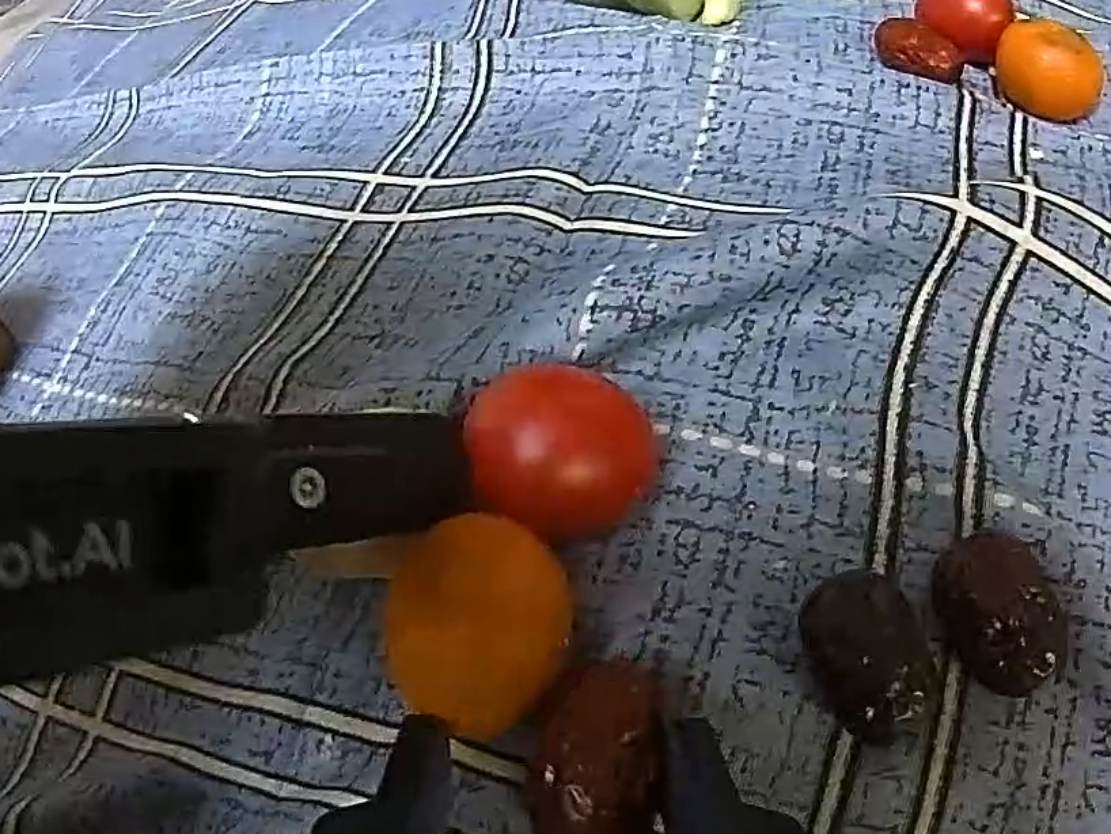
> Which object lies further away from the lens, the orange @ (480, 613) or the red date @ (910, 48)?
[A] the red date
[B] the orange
A
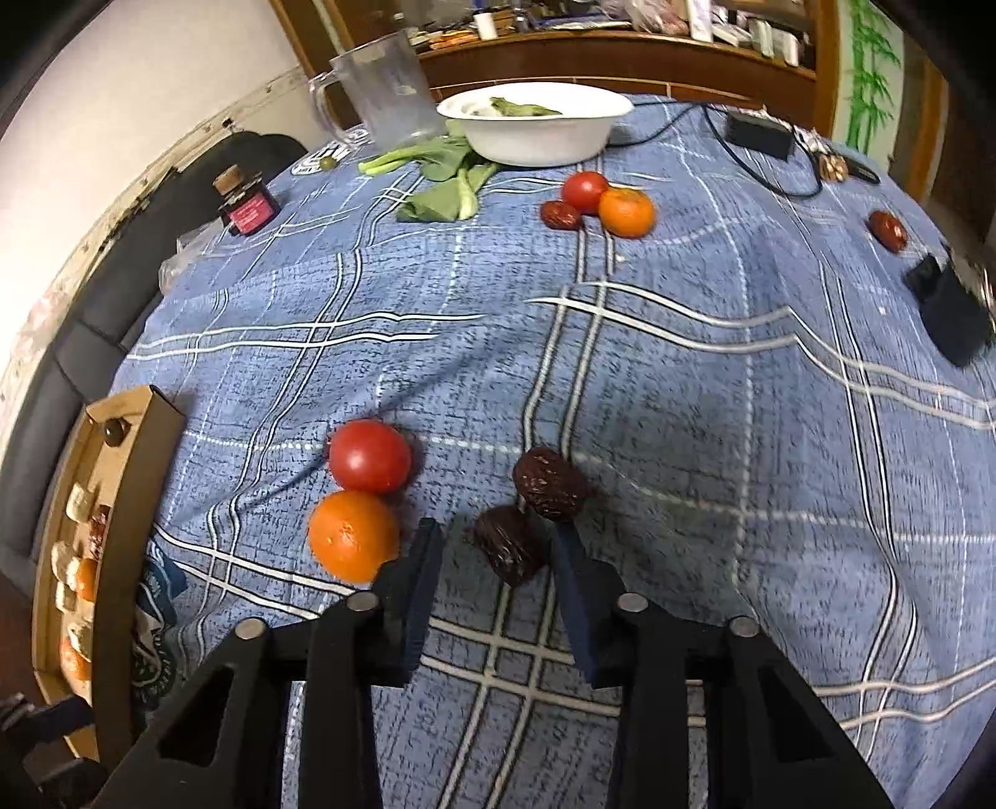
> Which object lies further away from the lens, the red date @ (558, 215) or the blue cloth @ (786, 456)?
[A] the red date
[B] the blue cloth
A
